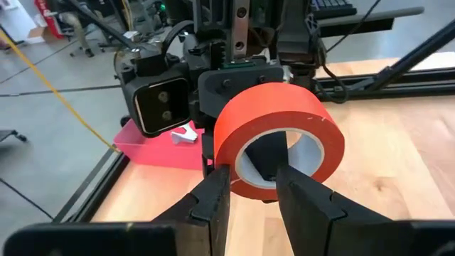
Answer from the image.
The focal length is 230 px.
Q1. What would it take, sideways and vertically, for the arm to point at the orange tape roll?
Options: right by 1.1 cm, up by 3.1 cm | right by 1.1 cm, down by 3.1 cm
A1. right by 1.1 cm, up by 3.1 cm

